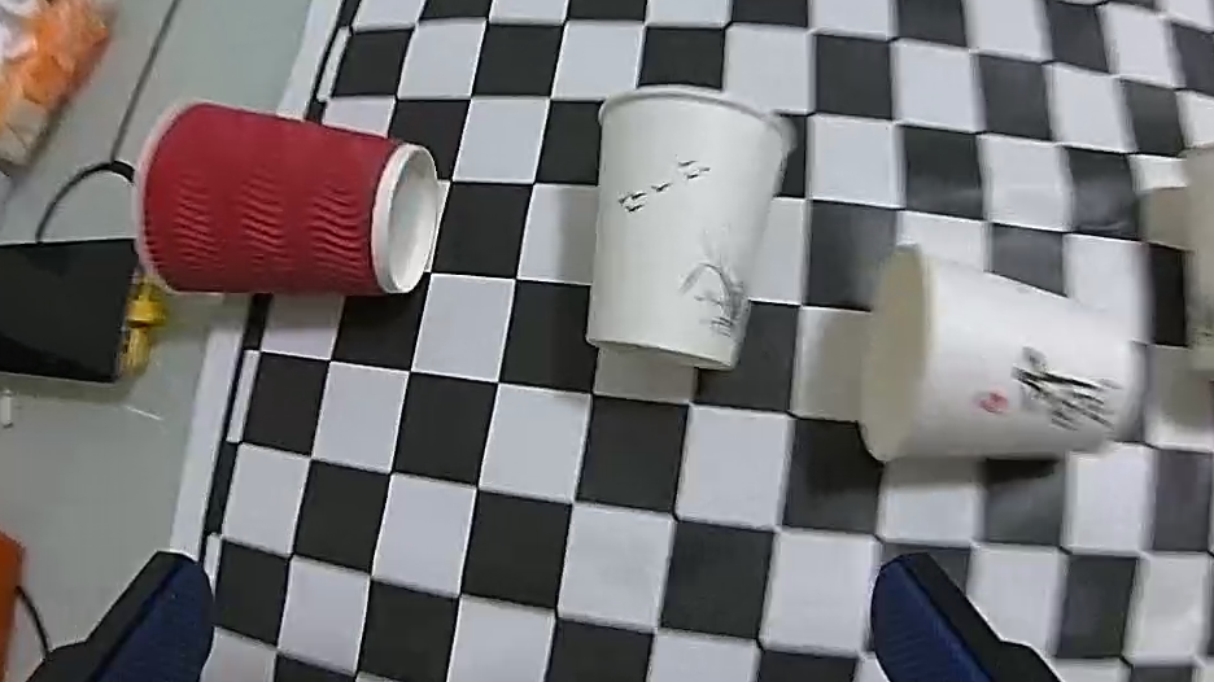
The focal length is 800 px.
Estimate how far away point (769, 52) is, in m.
0.333
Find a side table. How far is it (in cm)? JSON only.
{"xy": [118, 66], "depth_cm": 44.0}
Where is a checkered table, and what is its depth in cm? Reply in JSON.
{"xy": [535, 613], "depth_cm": 28.9}
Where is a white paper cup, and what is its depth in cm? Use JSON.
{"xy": [682, 226], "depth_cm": 25.9}
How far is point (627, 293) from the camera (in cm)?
26.5
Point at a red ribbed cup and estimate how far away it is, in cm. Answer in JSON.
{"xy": [274, 222], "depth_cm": 29.2}
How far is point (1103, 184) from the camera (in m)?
0.279
